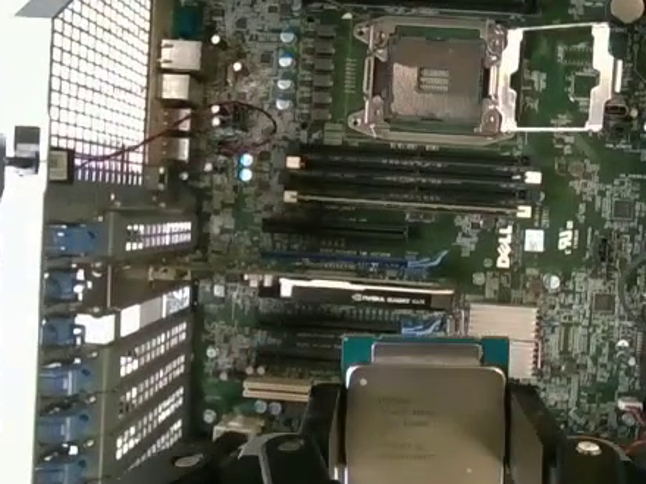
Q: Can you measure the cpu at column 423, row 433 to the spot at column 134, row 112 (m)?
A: 0.246 m
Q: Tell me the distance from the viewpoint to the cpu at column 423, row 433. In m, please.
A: 0.156 m
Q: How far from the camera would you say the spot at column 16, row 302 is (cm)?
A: 23.2 cm
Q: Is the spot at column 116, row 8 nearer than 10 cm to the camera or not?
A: nope
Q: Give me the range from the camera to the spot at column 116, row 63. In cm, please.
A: 30.1 cm
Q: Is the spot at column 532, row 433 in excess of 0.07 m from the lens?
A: yep
